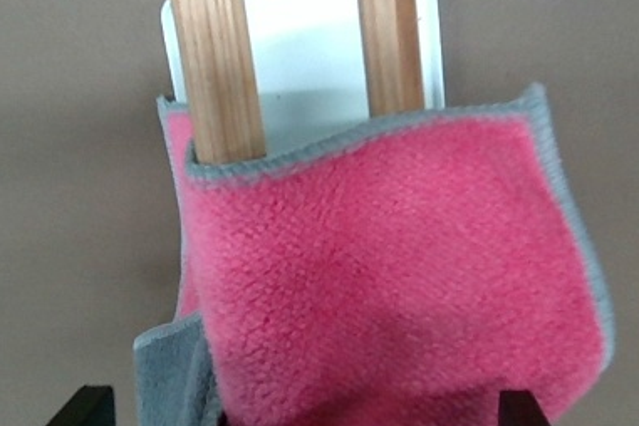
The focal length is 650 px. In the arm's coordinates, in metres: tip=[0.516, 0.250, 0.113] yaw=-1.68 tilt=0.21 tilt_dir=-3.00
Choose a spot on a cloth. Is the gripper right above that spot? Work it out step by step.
Cloth: pixel (394, 284)
Going straight down, the gripper lands at: (309, 402)
Error right in the picture ≈ 0.021 m
Error up in the picture ≈ 0.034 m
Picture right, in the arm's axes = (cos(yaw), sin(yaw)) = (cos(-1.68), sin(-1.68)) = (-0.109, -0.994)
Picture up, in the arm's axes = (-sin(yaw), cos(yaw)) = (0.994, -0.109)
Move = error right * picture right + error up * picture up = 0.021 * (-0.109, -0.994) + 0.034 * (0.994, -0.109) = (0.032, -0.025) m
New position = tip + move = (0.516, 0.250) + (0.032, -0.025) = (0.548, 0.225) m
Length of the move = sqrt(0.032^2 + (-0.025)^2) = 0.041 m
Lined up (within 0.02 m)? 0.041 >= 0.02, so no
